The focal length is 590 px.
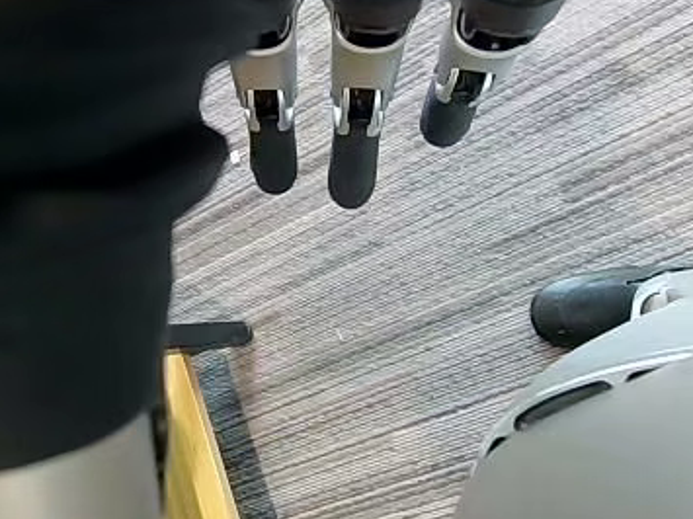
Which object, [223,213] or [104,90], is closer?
[104,90]

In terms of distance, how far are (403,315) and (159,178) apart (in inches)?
21.94

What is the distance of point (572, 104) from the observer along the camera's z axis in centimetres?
55.0

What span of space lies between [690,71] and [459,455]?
399 mm

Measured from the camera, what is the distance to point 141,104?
0.05 m

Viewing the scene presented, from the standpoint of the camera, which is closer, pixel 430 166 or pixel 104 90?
pixel 104 90

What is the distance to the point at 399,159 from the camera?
606 millimetres

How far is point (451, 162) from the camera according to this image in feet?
1.93

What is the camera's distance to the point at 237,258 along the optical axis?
670 mm

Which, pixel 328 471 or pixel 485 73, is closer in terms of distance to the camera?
pixel 485 73

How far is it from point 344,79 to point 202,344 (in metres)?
0.48

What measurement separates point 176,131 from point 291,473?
2.079 ft

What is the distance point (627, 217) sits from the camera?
534 mm

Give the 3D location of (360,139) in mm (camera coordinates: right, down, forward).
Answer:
(4, -36, 175)

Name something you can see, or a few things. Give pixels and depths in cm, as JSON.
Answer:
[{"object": "grey carpet floor", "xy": [637, 69], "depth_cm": 53.2}]

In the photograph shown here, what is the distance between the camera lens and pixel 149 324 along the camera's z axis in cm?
6.1

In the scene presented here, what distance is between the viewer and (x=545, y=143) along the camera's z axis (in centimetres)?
55.8

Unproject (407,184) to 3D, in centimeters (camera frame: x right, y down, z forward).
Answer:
(6.1, -7.7, 60.3)
